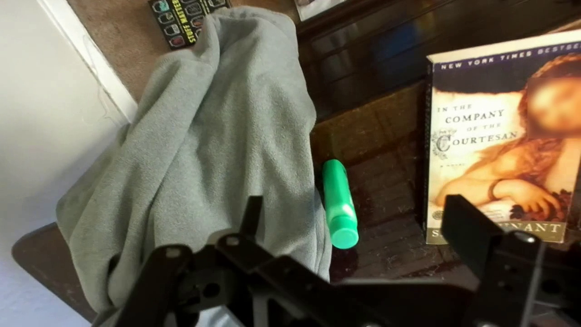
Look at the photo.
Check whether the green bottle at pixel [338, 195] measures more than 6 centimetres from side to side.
no
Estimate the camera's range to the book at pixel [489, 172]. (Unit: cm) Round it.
31 centimetres.
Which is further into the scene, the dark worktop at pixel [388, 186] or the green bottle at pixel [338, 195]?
I'd go with the dark worktop.
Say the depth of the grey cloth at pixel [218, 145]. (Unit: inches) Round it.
Somewhere near 13 inches.
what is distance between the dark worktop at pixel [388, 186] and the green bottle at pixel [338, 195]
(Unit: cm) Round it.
9 centimetres
